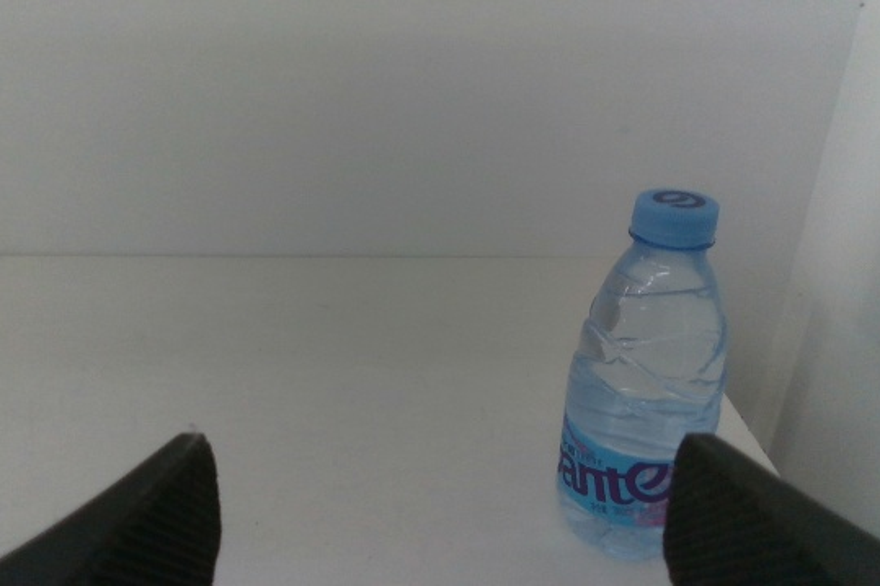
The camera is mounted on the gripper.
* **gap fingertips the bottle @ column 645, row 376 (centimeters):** 20
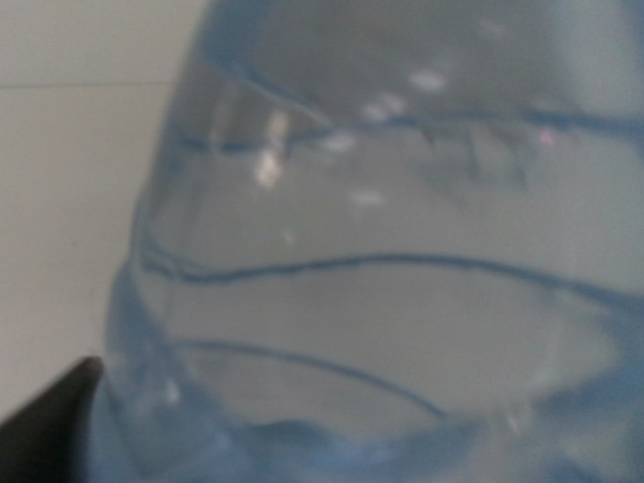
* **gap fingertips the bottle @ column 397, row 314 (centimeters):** 11
